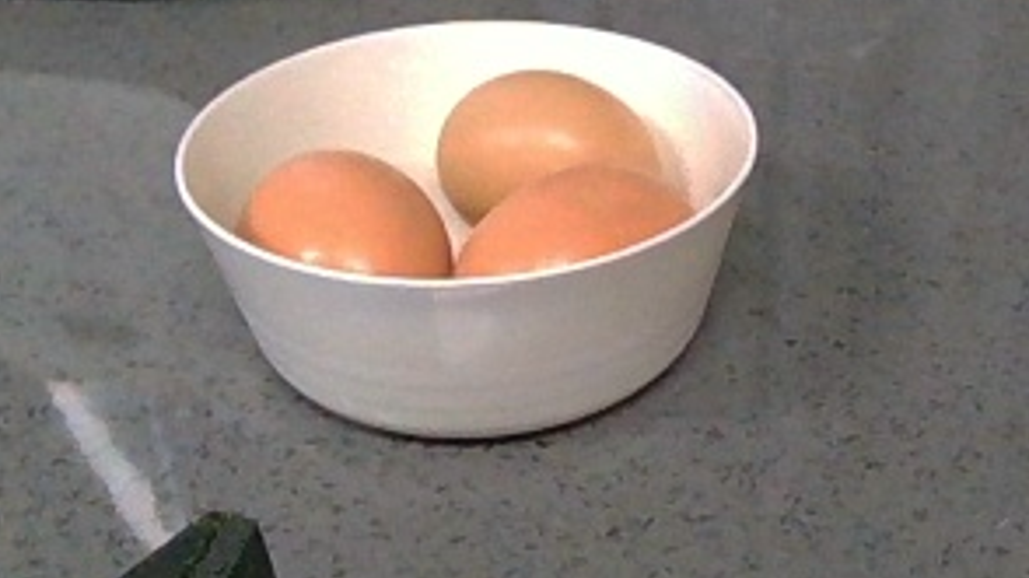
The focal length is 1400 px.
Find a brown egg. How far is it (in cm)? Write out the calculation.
Pixel: (341, 211)
Edges: (250, 199), (441, 223)
Span in pixels = √((441 − 250)² + (223 − 199)²) = 193 px
Physical span ≈ 3.9 cm
Depth = focal length × physical span ÷ span in pixels = 1400 × 3.9 ÷ 193 = 28.3 cm
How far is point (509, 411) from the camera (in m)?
0.27
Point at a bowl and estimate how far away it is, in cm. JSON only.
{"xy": [512, 352], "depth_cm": 25.6}
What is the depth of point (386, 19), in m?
0.47
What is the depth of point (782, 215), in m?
0.36
